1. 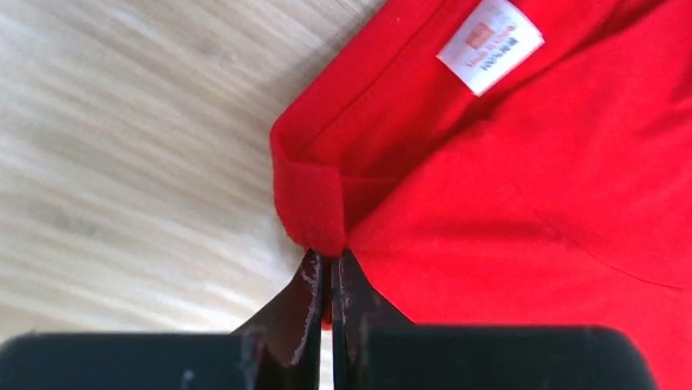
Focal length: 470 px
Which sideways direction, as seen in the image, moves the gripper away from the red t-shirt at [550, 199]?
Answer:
left
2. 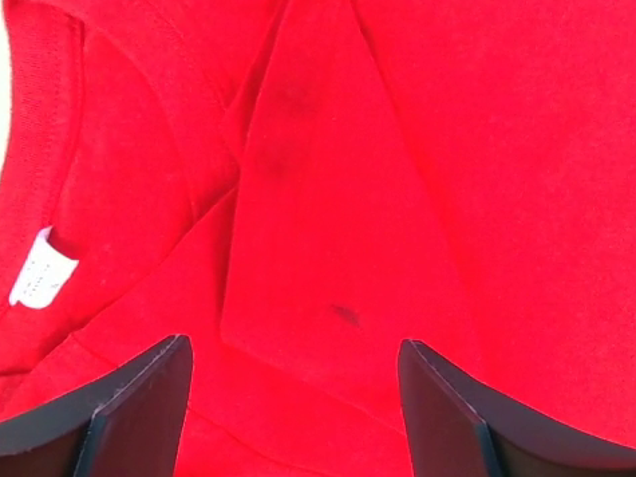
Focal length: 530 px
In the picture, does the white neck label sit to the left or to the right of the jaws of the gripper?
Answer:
left
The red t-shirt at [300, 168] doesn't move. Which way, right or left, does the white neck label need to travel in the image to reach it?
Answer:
right
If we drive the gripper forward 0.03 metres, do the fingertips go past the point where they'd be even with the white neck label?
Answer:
No.
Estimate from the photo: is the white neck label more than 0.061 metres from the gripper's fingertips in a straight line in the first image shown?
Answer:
Yes.
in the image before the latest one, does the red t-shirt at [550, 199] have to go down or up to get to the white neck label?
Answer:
up
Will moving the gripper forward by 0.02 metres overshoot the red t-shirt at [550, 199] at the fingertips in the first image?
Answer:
No.
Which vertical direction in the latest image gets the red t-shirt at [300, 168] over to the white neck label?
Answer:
down
